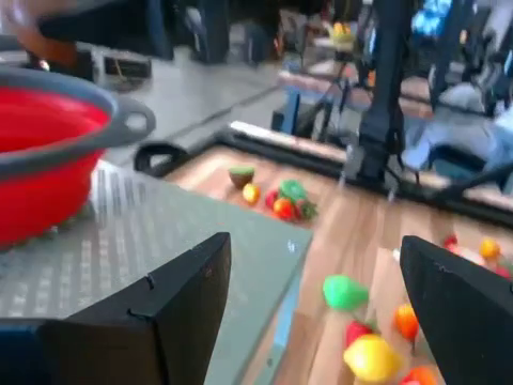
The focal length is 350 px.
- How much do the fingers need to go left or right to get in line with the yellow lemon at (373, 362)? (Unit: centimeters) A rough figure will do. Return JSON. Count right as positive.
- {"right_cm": 8}
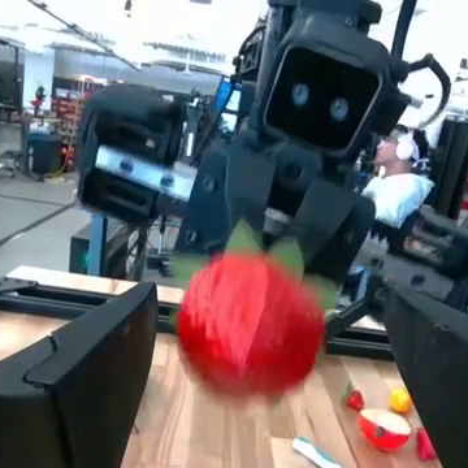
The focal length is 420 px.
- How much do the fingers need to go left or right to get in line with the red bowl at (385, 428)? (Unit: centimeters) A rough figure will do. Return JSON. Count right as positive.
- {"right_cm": 16}
